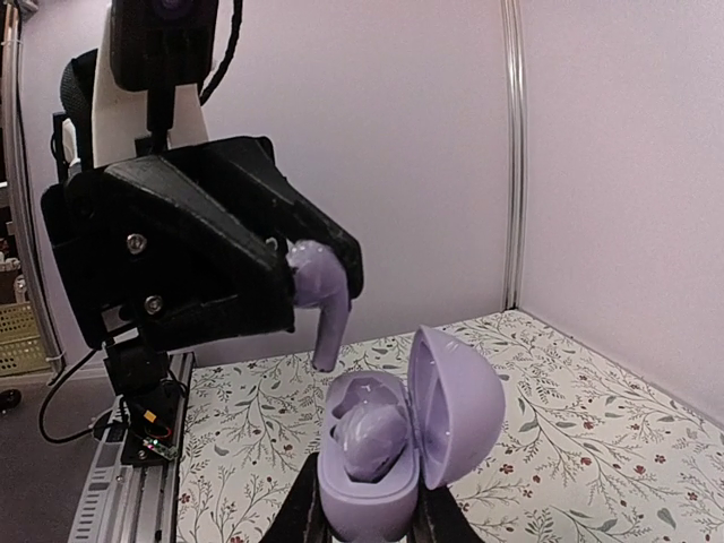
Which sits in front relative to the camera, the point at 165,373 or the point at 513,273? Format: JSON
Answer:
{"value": "point at 165,373"}
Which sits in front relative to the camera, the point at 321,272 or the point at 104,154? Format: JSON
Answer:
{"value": "point at 321,272"}
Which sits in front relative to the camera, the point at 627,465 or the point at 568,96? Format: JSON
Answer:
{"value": "point at 627,465"}
